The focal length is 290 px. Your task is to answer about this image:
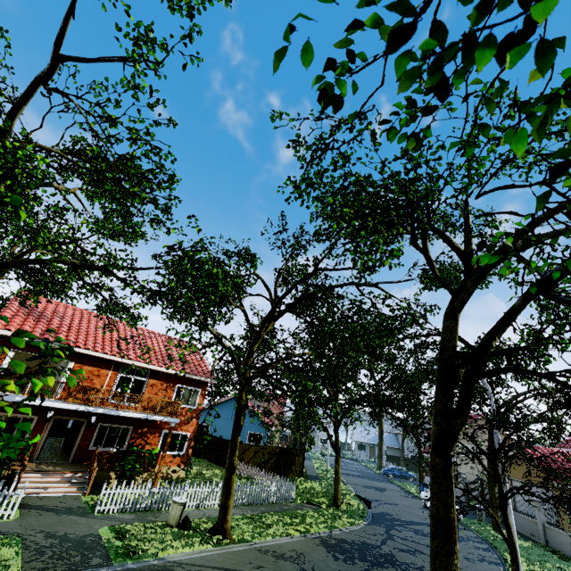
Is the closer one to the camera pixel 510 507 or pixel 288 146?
pixel 288 146

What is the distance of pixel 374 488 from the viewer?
29.9 meters

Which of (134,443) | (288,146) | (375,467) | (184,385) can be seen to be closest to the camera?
(288,146)

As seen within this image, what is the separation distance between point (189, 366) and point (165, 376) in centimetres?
203

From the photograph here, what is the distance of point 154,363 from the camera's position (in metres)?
19.4

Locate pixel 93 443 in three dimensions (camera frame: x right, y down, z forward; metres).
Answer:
(-11.30, 9.31, 16.78)

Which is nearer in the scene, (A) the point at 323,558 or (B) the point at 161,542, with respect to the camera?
(B) the point at 161,542

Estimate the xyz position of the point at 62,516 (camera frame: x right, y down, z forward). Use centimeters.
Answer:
(-891, 923, 1142)

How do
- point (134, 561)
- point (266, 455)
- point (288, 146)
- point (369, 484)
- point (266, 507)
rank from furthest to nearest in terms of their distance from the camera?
point (369, 484) → point (266, 455) → point (266, 507) → point (134, 561) → point (288, 146)

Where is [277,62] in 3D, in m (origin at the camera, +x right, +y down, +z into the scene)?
(-0.02, -0.61, 0.78)

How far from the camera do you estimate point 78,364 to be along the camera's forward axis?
17125 millimetres

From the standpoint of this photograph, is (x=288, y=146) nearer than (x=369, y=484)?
Yes

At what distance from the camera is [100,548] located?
967 cm

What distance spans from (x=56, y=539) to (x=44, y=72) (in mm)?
14392

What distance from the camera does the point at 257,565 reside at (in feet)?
34.1

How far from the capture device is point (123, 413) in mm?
15602

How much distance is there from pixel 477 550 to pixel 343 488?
42.2ft

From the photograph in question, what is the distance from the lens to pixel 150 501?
1352cm

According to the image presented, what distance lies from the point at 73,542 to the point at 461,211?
58.2ft

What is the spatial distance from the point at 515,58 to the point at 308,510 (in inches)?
887

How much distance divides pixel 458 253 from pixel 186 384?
64.2ft

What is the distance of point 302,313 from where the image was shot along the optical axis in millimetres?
15750

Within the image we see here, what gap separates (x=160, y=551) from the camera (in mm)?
10016
